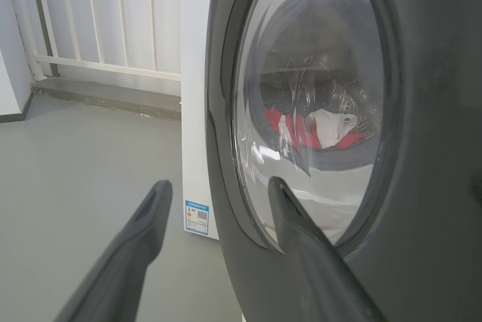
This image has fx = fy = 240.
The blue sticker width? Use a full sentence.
The width across the blue sticker works out to 66 mm.
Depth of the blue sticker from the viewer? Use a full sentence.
The estimated depth of the blue sticker from the camera is 620 mm.
